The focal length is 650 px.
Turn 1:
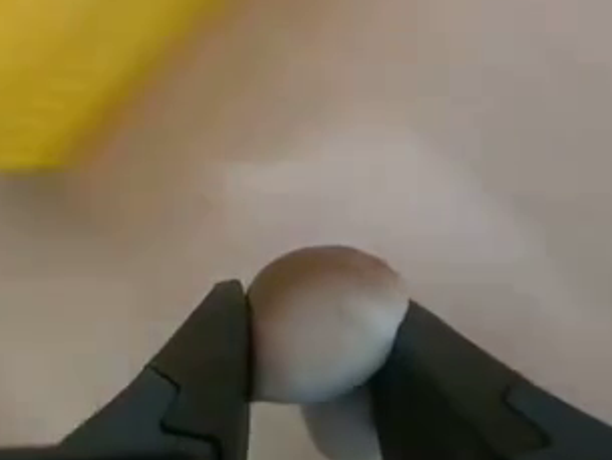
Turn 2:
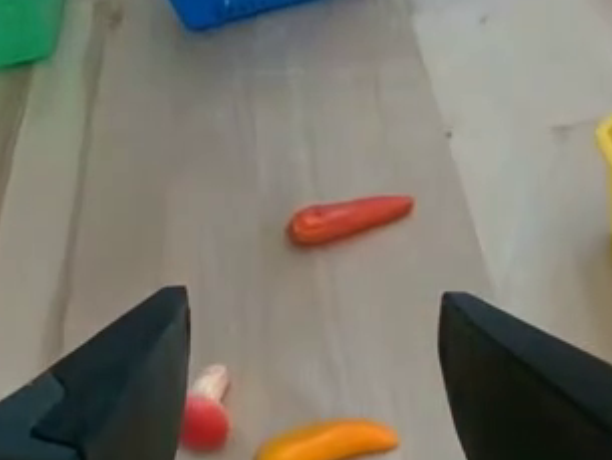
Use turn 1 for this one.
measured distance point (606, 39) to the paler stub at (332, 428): 0.121m.
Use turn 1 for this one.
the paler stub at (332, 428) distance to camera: 0.107m.
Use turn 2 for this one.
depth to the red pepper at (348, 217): 0.289m.
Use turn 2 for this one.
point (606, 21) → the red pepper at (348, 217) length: 0.179m.
